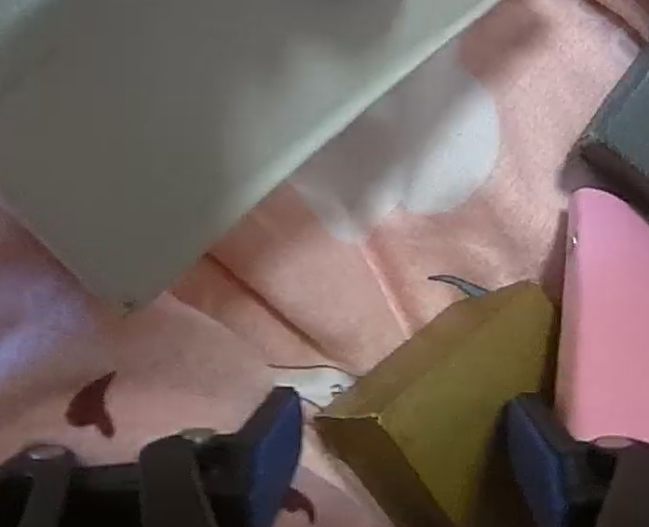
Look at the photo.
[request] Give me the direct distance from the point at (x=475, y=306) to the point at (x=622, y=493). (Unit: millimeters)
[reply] 88 millimeters
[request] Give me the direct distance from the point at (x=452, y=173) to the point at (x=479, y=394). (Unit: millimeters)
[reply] 63 millimeters
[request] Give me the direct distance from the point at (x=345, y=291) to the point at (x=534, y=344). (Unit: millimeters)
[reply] 47 millimeters
